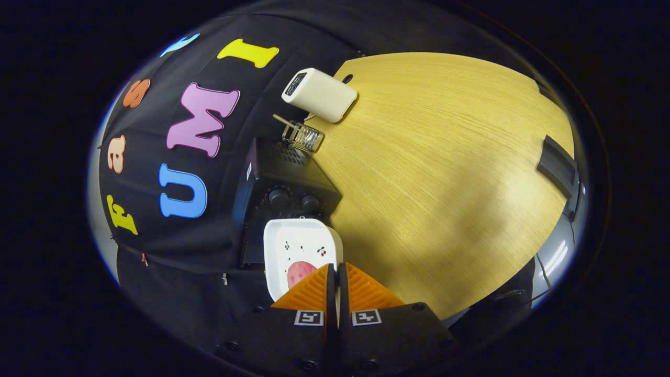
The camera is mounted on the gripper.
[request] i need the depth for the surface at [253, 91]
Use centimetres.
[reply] 56.5 cm.
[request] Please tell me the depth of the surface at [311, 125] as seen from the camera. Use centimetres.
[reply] 58.8 cm.
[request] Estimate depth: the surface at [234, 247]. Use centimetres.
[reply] 33.1 cm.
